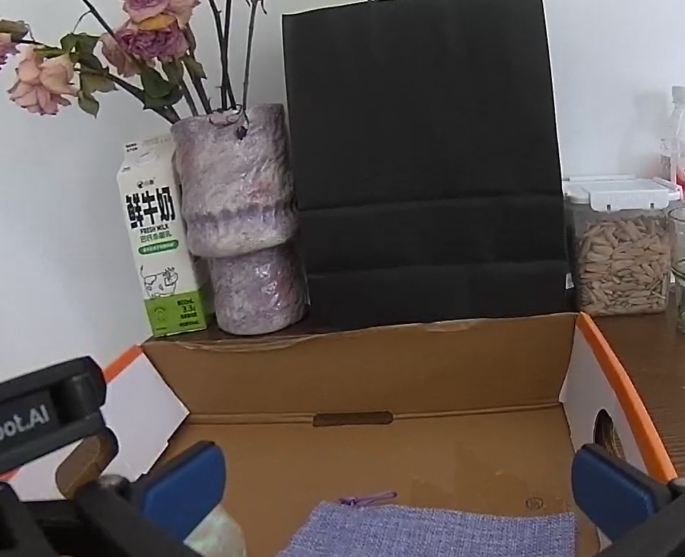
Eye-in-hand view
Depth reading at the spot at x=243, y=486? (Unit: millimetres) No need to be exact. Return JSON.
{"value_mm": 323}
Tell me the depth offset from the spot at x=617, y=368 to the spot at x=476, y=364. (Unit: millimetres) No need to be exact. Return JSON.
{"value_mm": 102}
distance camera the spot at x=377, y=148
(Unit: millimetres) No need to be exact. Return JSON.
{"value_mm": 493}
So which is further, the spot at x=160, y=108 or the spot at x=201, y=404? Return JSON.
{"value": "spot at x=160, y=108"}
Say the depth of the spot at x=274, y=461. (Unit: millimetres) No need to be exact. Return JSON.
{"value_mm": 344}
